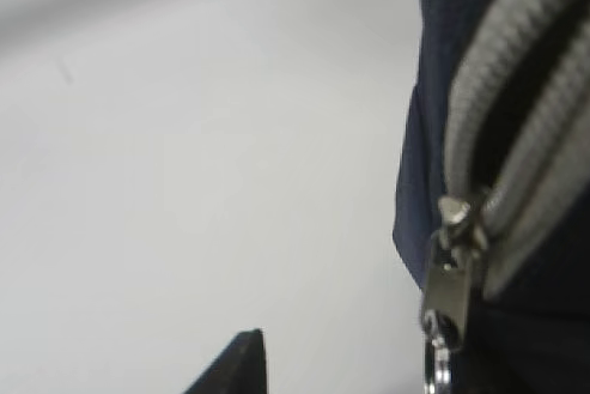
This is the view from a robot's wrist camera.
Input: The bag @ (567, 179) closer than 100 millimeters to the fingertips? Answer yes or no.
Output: Yes.
